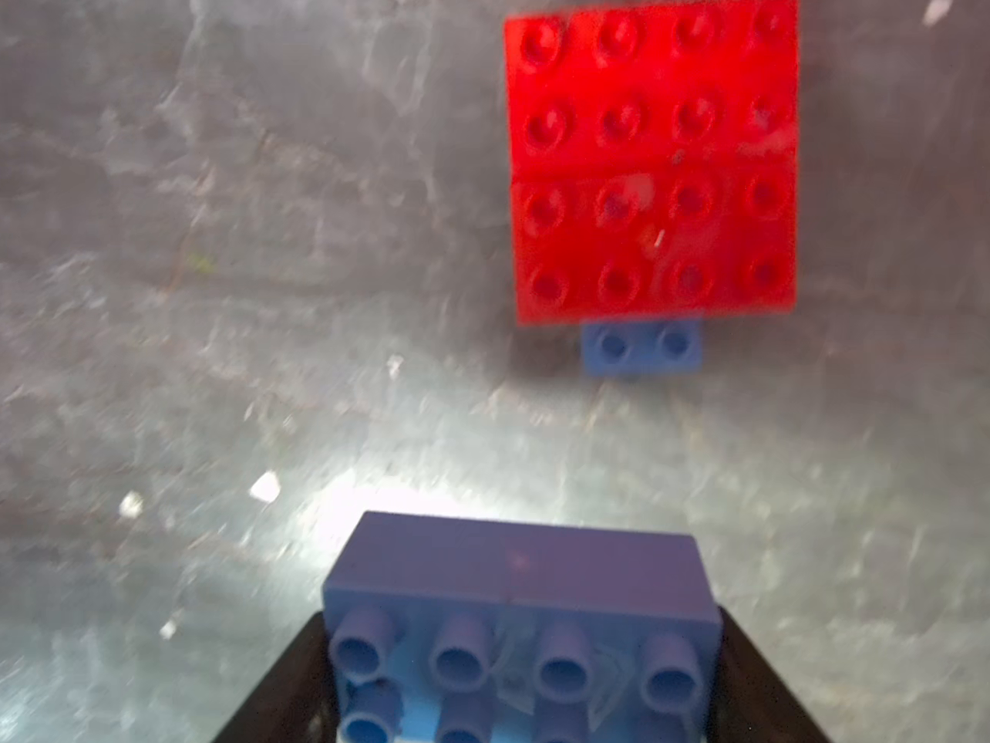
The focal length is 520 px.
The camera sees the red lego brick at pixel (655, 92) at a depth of 11.5 centimeters.
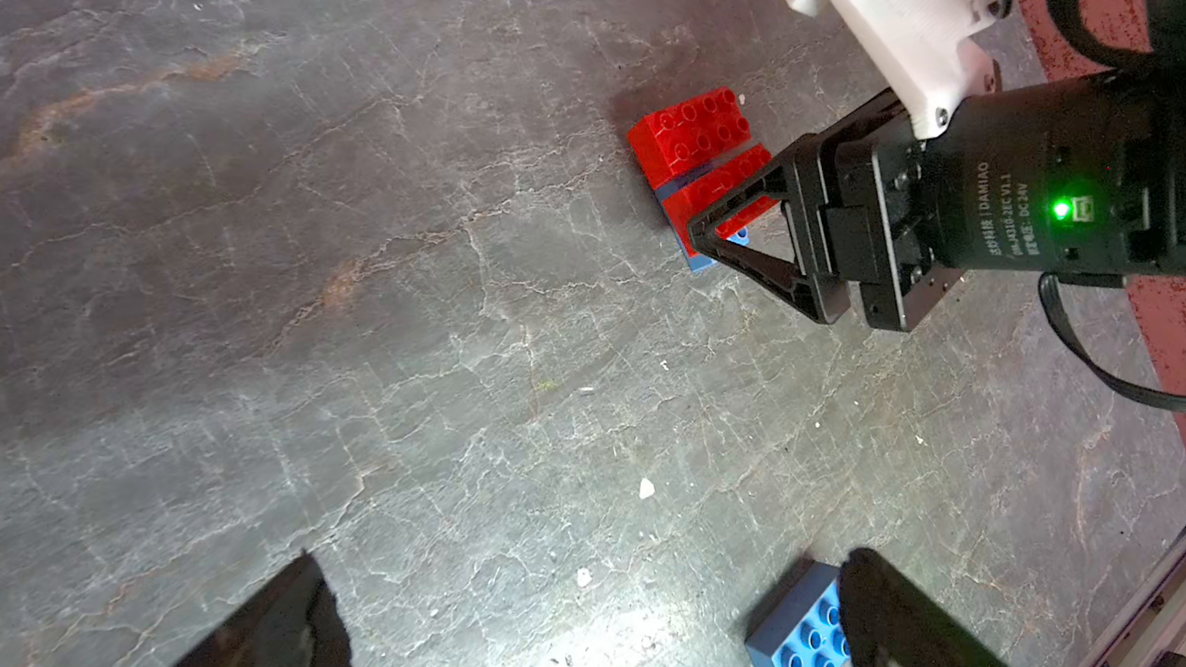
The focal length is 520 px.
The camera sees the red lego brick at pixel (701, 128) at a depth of 27.9 centimeters.
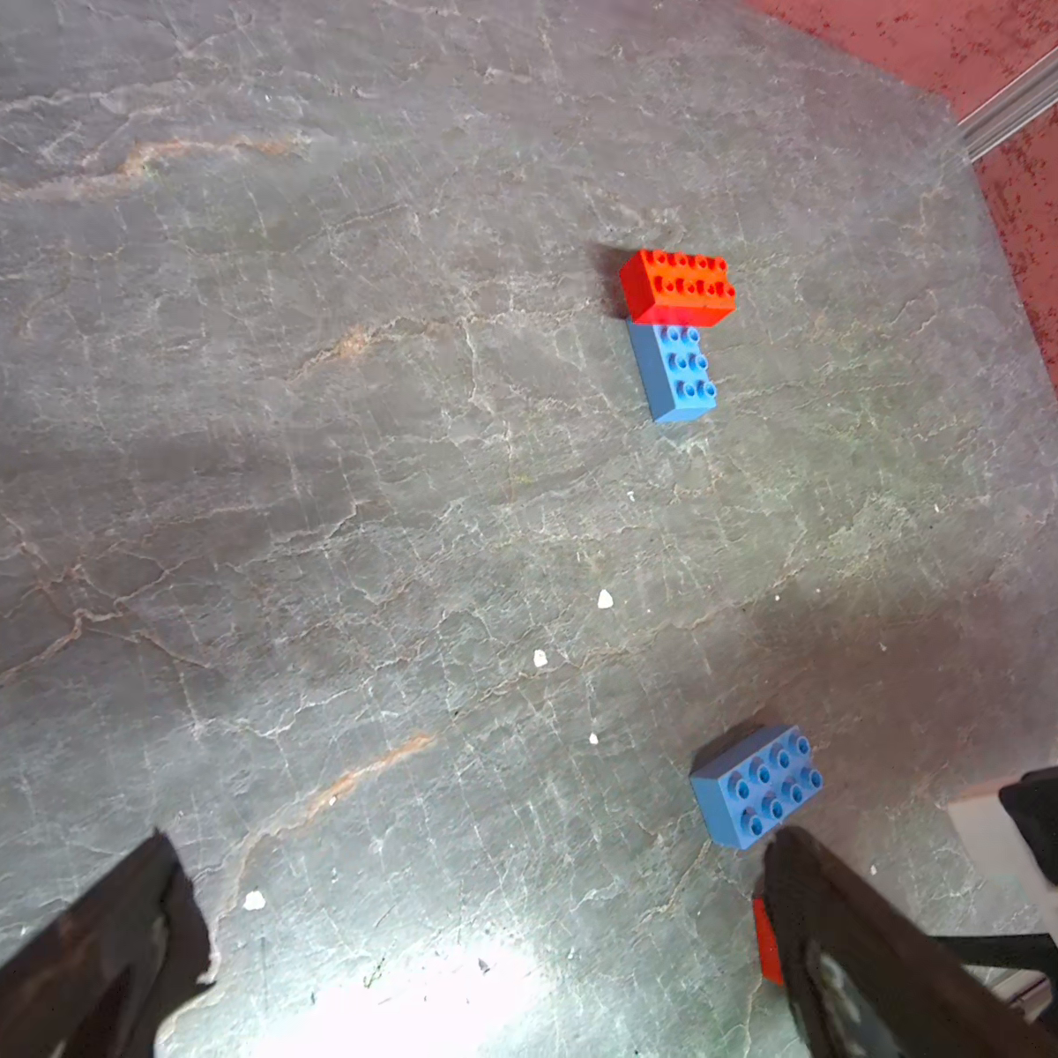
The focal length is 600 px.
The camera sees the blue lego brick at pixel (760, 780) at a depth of 28.3 centimeters.
